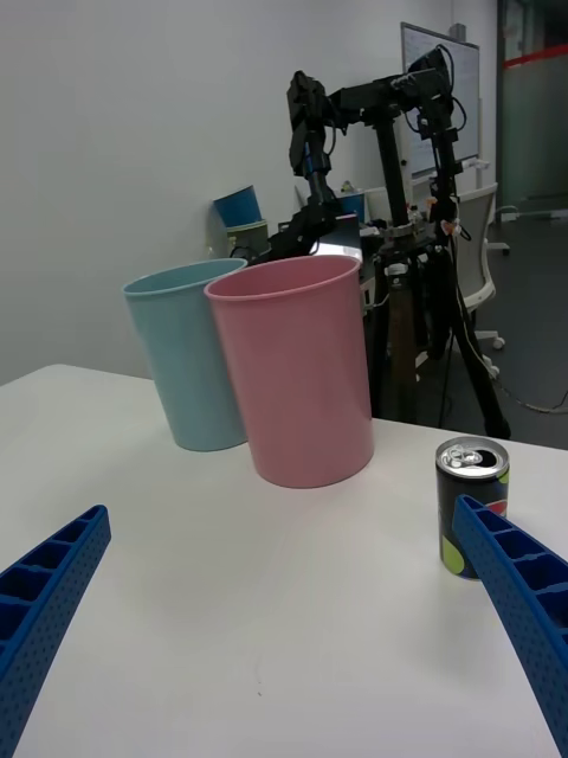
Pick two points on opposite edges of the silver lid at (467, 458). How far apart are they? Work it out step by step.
Actual size: about 5.1 cm
Edges: (436, 458), (508, 458)
Size in pixels = 508 - 436 = 72 px
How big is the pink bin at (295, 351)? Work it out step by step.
Actual size: about 26.2 cm
Edges: (279, 262), (323, 485)
Size in pixels = sqrt((323 - 279)^2 + (485 - 262)^2) = 227 px
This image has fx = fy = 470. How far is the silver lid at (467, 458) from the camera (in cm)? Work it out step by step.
Depth = focal length * actual size / size in pixels = 470 * 5.1 / 72 = 33.3 cm
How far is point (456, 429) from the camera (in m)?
2.08
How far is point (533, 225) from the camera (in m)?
5.91
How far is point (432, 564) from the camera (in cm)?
38.8
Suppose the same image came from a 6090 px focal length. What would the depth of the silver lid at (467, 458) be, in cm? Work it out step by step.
Depth = focal length * actual size / size in pixels = 6090 * 5.1 / 72 = 431.4 cm
